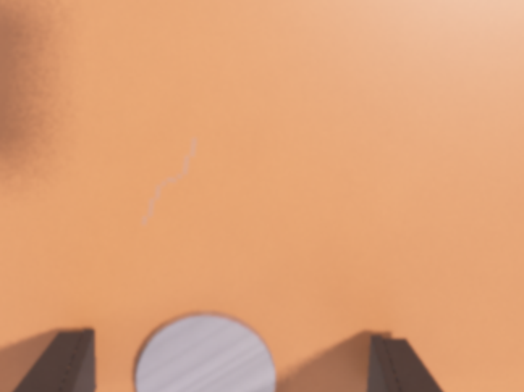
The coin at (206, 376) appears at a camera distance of 0.114 metres.
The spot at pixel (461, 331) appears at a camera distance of 0.116 metres.
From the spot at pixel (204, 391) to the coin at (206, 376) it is 0.002 metres.
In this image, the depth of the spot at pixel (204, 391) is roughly 0.114 metres.
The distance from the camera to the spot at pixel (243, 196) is 0.109 metres.
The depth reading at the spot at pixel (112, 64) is 0.103 metres.
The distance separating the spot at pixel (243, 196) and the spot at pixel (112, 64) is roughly 0.025 metres.
